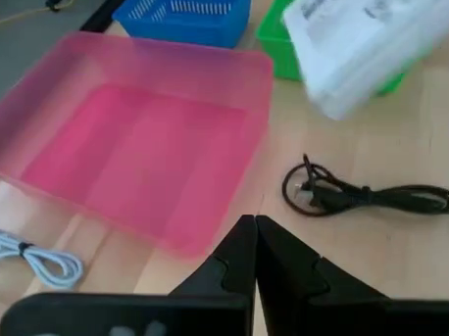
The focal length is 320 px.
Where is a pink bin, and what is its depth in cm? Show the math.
Location: (124, 130)
Endpoints: (81, 209), (152, 40)
Size in the image = sqrt((152 - 81)**2 + (209 - 40)**2) = 183 px
Actual size ~ 19.4 cm
Depth = focal length * actual size / size in the image = 320 * 19.4 / 183 = 33.9 cm
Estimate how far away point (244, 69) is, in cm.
31.0
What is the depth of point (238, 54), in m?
0.300
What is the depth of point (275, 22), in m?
0.340
